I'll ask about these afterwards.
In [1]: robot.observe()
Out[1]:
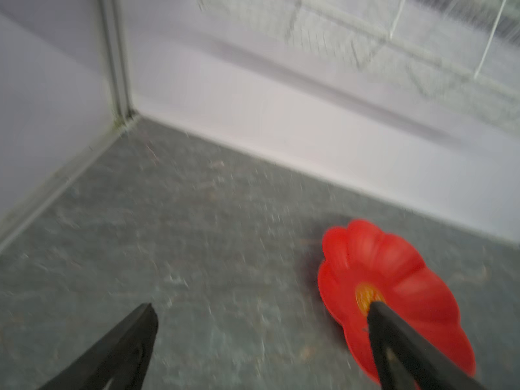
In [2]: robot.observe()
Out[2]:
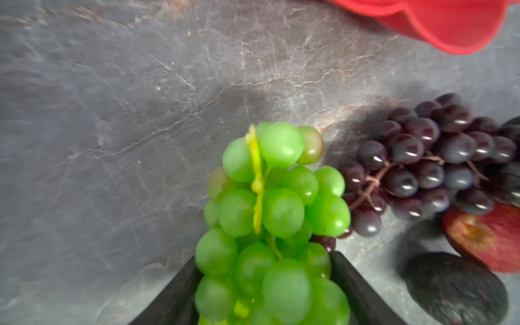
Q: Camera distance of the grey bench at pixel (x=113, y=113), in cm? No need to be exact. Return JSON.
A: {"result_cm": 9}
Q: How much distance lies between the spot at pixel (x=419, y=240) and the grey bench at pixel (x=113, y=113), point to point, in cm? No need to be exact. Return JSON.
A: {"result_cm": 26}
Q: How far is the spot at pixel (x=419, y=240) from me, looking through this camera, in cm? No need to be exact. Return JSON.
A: {"result_cm": 17}
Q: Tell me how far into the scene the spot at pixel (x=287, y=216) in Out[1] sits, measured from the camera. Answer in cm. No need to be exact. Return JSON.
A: {"result_cm": 46}
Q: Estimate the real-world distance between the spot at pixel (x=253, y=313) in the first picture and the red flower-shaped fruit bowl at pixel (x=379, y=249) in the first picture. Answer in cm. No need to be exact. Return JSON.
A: {"result_cm": 28}
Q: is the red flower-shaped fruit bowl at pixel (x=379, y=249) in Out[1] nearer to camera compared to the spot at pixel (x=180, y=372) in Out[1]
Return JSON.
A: {"result": false}
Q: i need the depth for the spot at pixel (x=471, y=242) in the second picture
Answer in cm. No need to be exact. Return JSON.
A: {"result_cm": 15}
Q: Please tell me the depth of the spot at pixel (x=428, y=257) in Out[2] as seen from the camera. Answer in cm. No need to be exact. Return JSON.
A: {"result_cm": 15}
